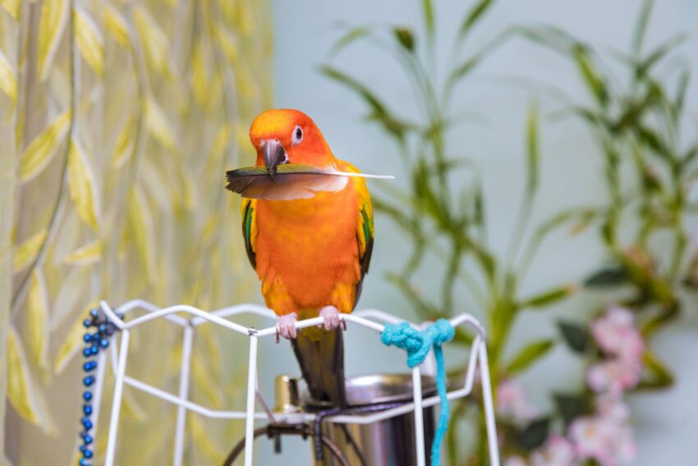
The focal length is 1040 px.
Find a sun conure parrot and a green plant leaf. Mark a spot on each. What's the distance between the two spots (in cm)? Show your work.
Sun conure parrot: at (305, 240), depth ≈ 79.2 cm
Green plant leaf: at (532, 149), depth ≈ 136.9 cm
Offset in the image plane ≈ 29.8 cm
Depth offset = 136.9 - 79.2 = 57.7 cm
Distance = √(offset in the image plane² + depth offset²) = √(29.8² + 57.7²) = 64.9 cm
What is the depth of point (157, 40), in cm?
108.1
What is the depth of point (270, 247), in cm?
80.7
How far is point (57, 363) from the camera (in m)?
0.898
